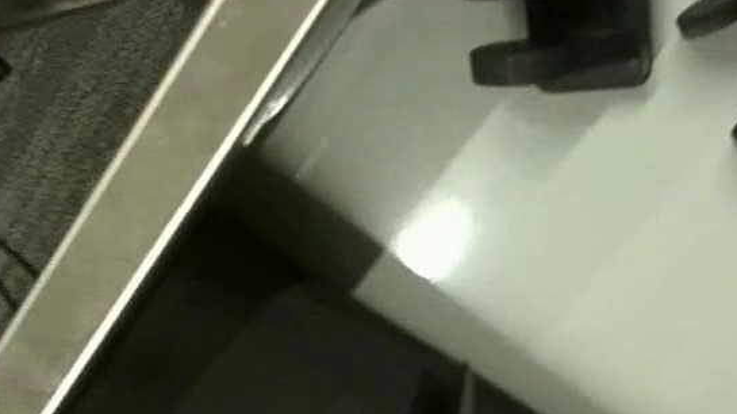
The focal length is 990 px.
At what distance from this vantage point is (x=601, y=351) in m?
0.281

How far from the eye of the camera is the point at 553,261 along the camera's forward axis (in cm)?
27.5

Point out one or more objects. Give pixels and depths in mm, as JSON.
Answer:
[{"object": "flat black case", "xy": [223, 391], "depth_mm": 279}]

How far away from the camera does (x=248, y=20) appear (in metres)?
0.188

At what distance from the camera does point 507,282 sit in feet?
0.921

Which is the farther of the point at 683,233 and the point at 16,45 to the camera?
the point at 16,45

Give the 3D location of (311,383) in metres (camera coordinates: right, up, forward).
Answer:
(-0.015, -0.048, 0.275)

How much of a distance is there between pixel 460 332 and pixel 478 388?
18 millimetres

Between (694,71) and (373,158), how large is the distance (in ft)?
0.294

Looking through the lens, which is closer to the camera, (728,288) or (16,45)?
(728,288)

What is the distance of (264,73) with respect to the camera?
19.0 centimetres

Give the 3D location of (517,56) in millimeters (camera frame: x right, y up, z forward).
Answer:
(37, 37, 245)

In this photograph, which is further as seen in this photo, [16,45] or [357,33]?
[16,45]

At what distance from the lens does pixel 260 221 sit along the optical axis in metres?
0.292

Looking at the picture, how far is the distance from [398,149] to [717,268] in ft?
0.309

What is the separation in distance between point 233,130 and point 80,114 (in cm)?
104.0

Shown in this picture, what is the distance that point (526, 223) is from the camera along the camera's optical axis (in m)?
0.274

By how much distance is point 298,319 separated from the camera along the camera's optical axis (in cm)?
27.3
